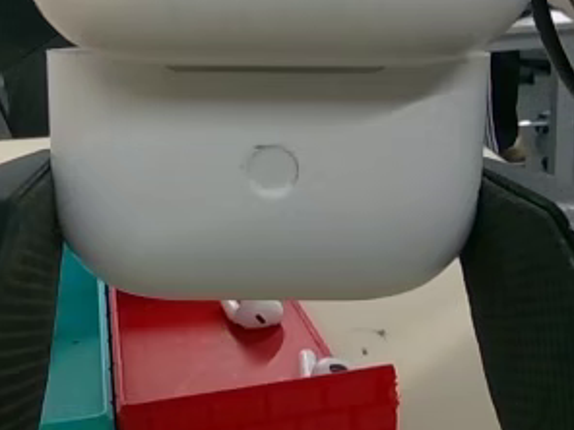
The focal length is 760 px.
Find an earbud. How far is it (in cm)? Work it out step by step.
Pixel: (251, 314)
Edge pixels: (225, 314), (282, 314)
Size in the image = 282 - 225 = 57 px
Real size ≈ 2.4 cm
Depth = focal length * real size / size in the image = 760 * 2.4 / 57 = 32.0 cm
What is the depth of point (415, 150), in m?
0.08
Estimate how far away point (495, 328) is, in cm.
8.4
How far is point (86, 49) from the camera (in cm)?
8.1
